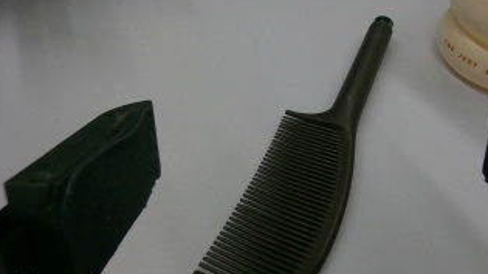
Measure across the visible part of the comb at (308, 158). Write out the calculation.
Physical span: about 5.1 cm
Endpoints: (273, 138), (350, 182)
Apparent span = sqrt((350 - 273)^2 + (182 - 138)^2) = 89 px
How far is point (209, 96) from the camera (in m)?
0.231
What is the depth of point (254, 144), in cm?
20.3
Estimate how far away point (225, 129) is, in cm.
21.1
